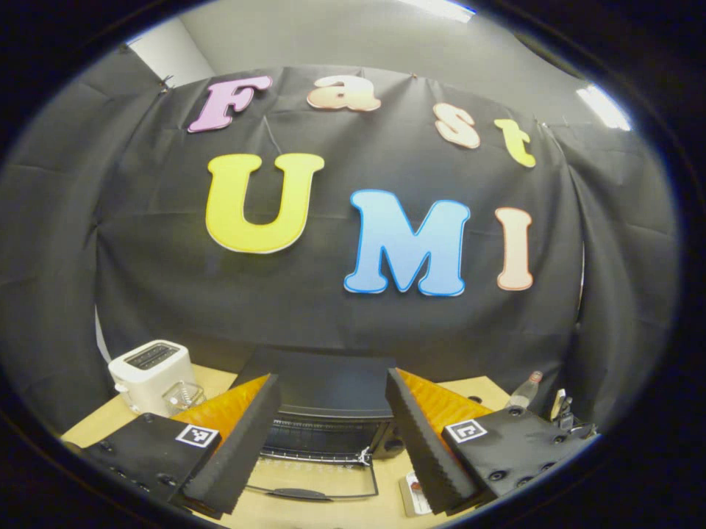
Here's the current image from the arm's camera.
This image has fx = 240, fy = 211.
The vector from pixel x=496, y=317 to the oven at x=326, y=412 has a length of 25.2 inches.
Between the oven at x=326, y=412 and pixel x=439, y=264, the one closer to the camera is the oven at x=326, y=412.
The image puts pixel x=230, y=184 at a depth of 22.3 inches.
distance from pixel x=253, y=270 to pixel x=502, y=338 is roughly 33.7 inches
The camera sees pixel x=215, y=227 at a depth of 22.5 inches.
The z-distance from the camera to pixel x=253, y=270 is 23.4 inches.
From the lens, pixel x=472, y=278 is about 25.6 inches away.
